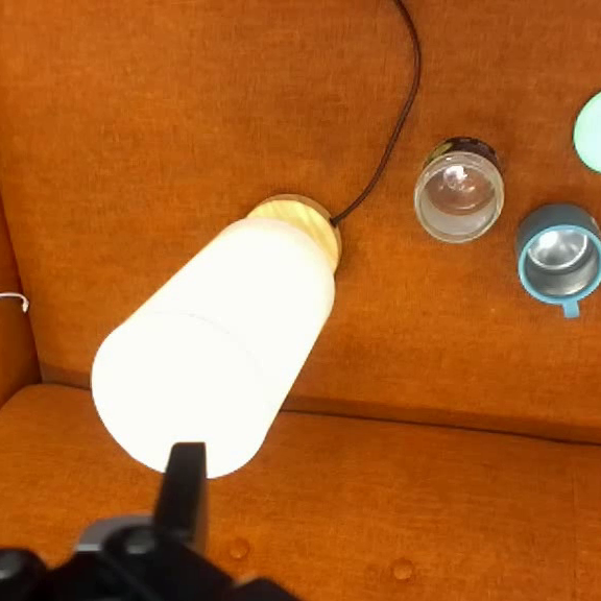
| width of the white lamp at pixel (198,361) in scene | 14 centimeters. |
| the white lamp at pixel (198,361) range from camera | 58 centimeters. |
